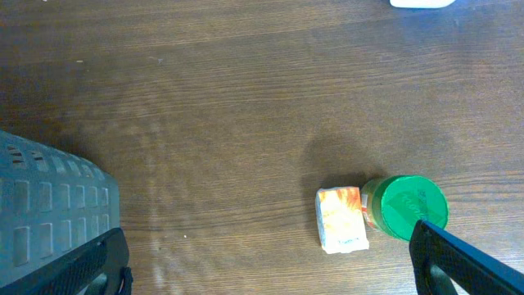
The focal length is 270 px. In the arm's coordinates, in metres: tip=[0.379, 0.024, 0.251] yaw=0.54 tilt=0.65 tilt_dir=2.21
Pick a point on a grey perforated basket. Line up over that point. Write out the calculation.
Grey perforated basket: at (59, 193)
Where the gripper would land: (276, 211)
Gap right in the picture ≈ -0.195 m
Gap up in the picture ≈ 0.019 m
Picture right, in the arm's axes = (cos(yaw), sin(yaw)) = (cos(0.54), sin(0.54)) = (0.858, 0.514)
Picture up, in the arm's axes = (-sin(yaw), cos(yaw)) = (-0.514, 0.858)
Move = gap right × picture right + gap up × picture up = -0.195 × (0.858, 0.514) + 0.019 × (-0.514, 0.858) = (-0.177, -0.084) m
Target = tip + move = (0.379, 0.024) + (-0.177, -0.084) = (0.202, -0.060) m
Length of the move = √((-0.177)² + (-0.084)²) = 0.196 m
Lined up to begin with (within 0.02 m)? 0.196 ≥ 0.02, so no
